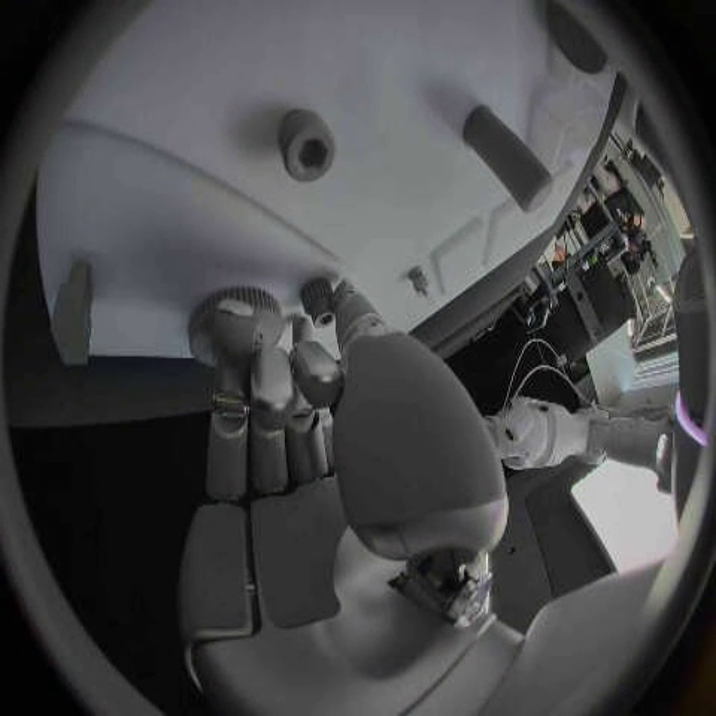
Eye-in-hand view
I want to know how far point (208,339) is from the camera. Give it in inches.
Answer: about 3.7 inches
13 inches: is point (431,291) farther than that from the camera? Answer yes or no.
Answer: no
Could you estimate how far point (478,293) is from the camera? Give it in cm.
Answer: about 35.4 centimetres
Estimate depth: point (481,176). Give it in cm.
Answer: about 8.8 centimetres
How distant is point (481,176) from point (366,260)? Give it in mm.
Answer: about 87 millimetres
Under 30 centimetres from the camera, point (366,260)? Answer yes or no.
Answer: yes
